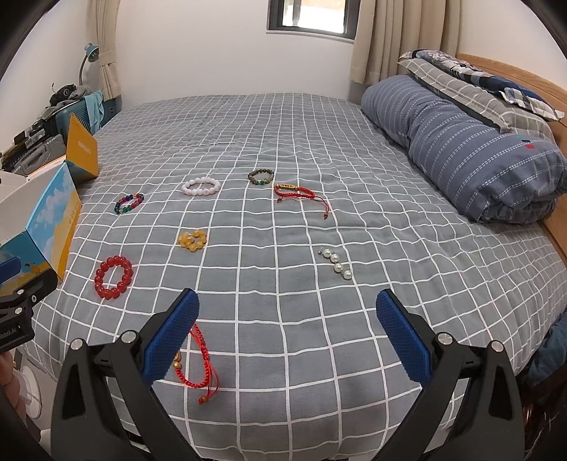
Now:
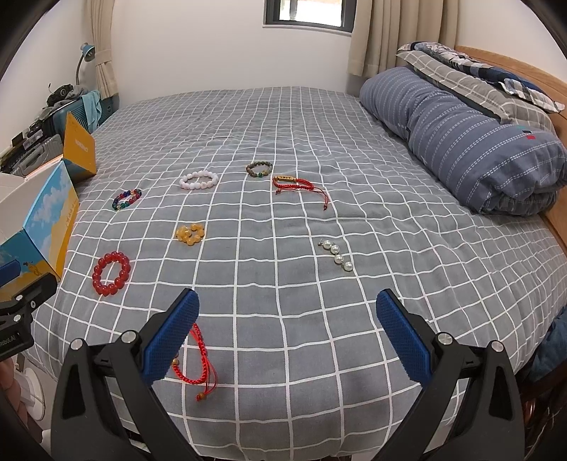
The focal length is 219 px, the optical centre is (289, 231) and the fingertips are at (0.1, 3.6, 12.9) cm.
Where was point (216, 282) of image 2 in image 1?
[218, 288]
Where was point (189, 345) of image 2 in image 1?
[192, 350]
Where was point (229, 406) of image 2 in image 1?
[230, 409]
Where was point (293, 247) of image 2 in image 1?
[294, 255]
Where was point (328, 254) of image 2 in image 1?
[327, 262]
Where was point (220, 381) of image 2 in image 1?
[222, 385]
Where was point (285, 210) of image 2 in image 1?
[287, 219]
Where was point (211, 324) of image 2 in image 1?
[213, 330]
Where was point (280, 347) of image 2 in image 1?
[280, 353]
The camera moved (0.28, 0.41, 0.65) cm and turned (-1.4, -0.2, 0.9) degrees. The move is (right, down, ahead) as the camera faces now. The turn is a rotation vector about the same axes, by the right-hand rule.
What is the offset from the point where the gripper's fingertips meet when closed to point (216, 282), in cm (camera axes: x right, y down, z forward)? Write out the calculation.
Match in image 1: (218, 288)
Lens distortion: small
Without the rotation = (218, 288) rotated by (1.4, 0.2, -0.9) degrees = (220, 283)
Shift in x = 220 - 216 = 4 px, too small to triangulate
Estimated depth ~ 23.7 cm
Right of the camera ~ -8.4 cm
Down from the camera ~ 5.8 cm
From the fingertips = (right, down, depth) - fingertips = (-8.4, 5.8, 23.7) - (0.1, 3.6, 12.9) = (-8.5, 2.2, 10.8) cm
Between the fingers? no
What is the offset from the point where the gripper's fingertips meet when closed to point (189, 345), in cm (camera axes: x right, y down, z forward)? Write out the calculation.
Match in image 1: (192, 350)
Lens distortion: too large to triangulate
Estimated depth ~ 17.8 cm
Right of the camera ~ -9.9 cm
Down from the camera ~ 11.3 cm
From the fingertips = (right, down, depth) - fingertips = (-9.9, 11.3, 17.8) - (0.1, 3.6, 12.9) = (-10.0, 7.7, 4.9) cm
Between the fingers? no
